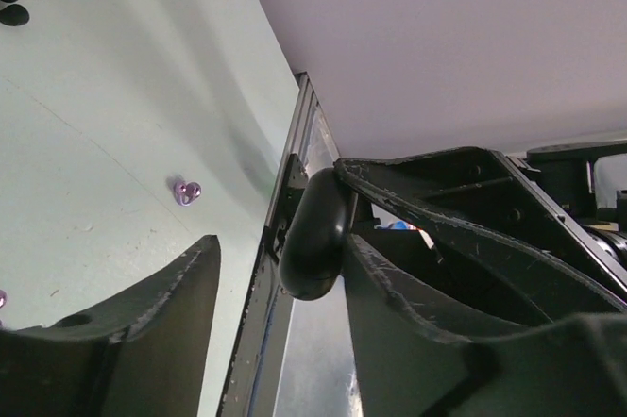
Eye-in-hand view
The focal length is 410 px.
From the tips of the fingers, how far is it to the lilac earbud at pixel (185, 190)?
A. 17 cm
B. 29 cm
B
Please report the left/right offset of the black earbud at pixel (12, 16) from the gripper.
A. left: 18 cm
B. right: 18 cm
A
